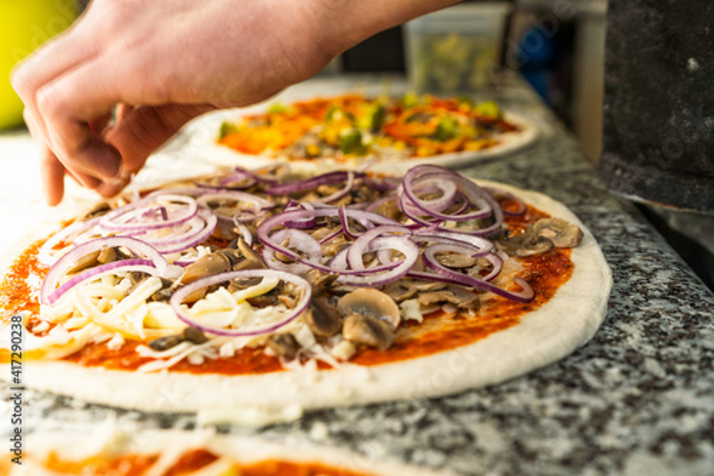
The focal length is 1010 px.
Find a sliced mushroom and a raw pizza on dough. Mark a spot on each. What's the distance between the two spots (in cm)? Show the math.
Sliced mushroom: pixel (370, 305), depth ≈ 49.6 cm
Raw pizza on dough: pixel (361, 133), depth ≈ 84.3 cm
Difference across the image ≈ 12.0 cm
Depth difference = 84.3 - 49.6 = 34.7 cm
Total distance = √(difference across the image² + depth difference²) = √(12.0² + 34.7²) = 36.7 cm
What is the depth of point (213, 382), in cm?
45.8
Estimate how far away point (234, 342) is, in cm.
48.0
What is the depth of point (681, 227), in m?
0.636
